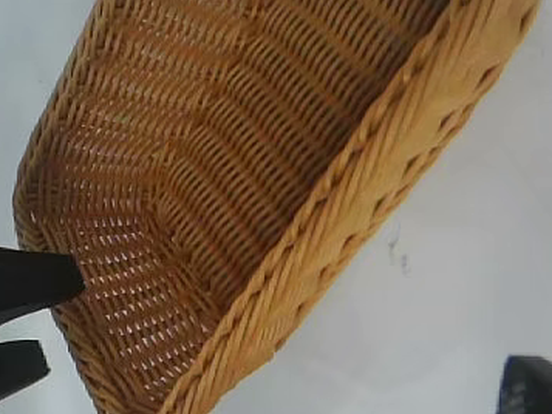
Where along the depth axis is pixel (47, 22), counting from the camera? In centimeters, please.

58.8 cm

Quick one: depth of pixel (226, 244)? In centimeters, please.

42.3 cm

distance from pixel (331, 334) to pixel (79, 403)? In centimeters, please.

22.1 cm

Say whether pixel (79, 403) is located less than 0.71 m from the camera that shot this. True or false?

true

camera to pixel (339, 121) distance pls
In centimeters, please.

38.1 cm

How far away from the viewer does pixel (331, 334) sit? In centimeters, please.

37.9 cm

